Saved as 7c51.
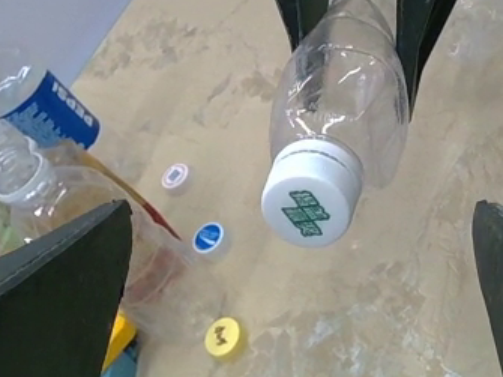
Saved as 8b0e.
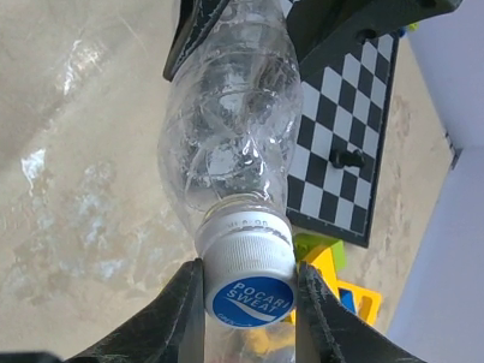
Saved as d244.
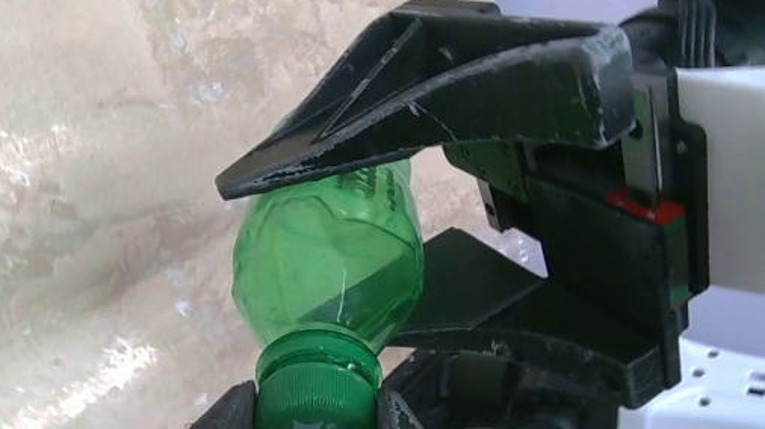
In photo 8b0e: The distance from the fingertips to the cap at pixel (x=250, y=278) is 0.012 meters.
